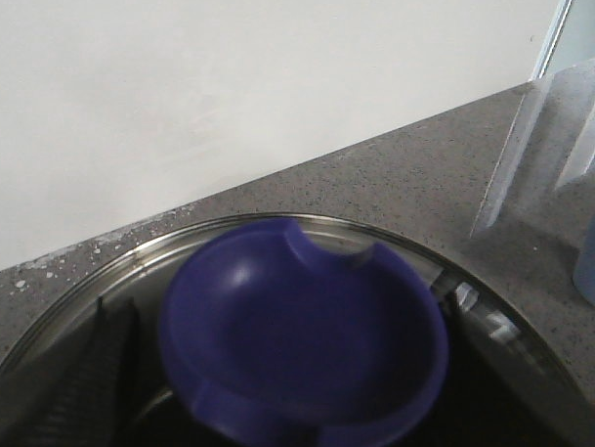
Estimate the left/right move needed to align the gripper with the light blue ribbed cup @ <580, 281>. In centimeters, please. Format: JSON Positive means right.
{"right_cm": 23.5}

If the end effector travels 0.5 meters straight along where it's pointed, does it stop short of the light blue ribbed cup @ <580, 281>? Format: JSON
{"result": false}

